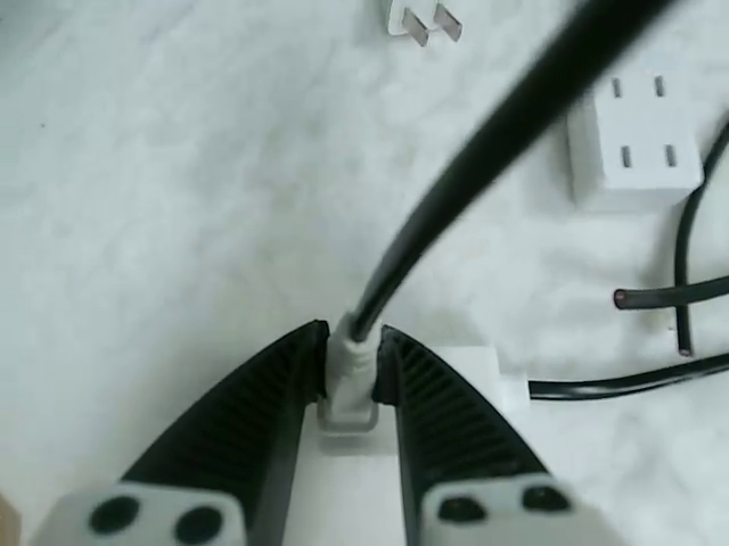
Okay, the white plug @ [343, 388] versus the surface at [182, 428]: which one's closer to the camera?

the surface at [182, 428]

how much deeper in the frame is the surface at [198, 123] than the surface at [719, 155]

3.5 cm

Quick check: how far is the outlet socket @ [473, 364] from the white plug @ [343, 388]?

4.2 cm

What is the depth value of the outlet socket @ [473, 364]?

14.8 cm

